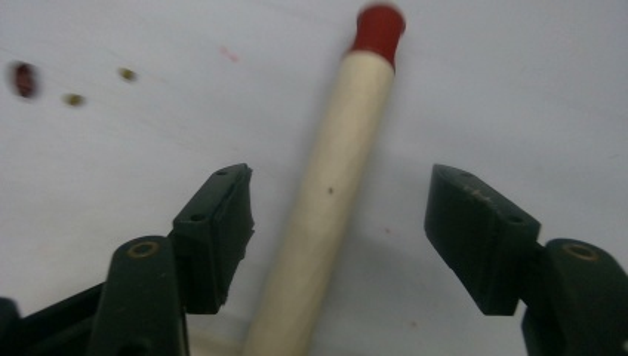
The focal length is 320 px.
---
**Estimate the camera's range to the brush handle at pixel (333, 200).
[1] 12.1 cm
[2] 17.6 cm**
[1] 12.1 cm

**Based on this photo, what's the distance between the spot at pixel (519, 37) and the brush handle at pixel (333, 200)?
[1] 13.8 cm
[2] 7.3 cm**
[1] 13.8 cm

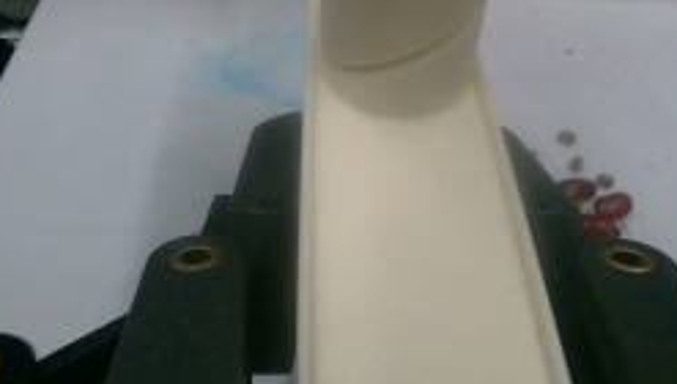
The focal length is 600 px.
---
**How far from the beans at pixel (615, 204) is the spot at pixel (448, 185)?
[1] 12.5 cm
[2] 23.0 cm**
[1] 12.5 cm

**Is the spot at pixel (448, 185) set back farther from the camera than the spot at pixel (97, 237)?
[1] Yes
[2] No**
[2] No

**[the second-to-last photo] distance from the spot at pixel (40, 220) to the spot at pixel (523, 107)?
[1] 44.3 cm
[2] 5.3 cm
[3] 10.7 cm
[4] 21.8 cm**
[4] 21.8 cm

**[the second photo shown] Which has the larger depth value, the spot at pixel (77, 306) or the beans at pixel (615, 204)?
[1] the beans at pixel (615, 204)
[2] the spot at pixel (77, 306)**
[1] the beans at pixel (615, 204)

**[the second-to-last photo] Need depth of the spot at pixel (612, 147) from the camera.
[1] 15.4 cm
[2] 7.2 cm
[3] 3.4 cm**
[1] 15.4 cm

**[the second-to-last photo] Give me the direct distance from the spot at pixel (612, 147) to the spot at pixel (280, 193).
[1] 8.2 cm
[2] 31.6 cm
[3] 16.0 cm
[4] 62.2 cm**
[3] 16.0 cm

